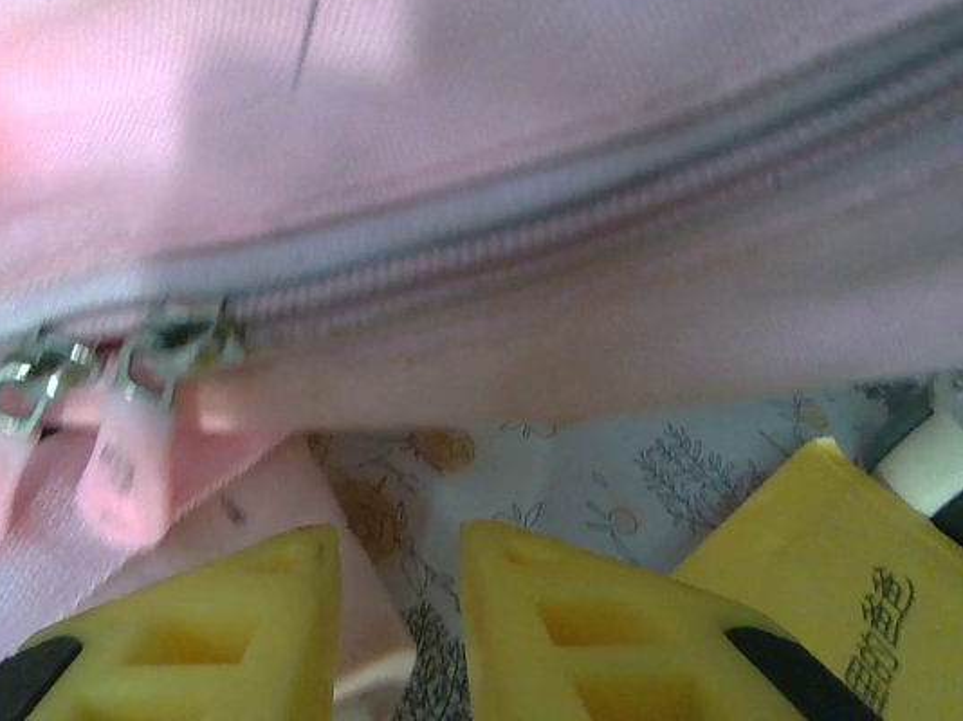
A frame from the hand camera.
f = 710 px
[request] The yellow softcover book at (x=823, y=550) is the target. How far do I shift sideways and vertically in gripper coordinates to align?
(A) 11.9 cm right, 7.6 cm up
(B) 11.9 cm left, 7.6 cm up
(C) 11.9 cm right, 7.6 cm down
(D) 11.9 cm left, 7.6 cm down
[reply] (C)
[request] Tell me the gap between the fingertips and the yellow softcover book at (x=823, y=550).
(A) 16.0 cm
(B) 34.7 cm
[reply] (A)
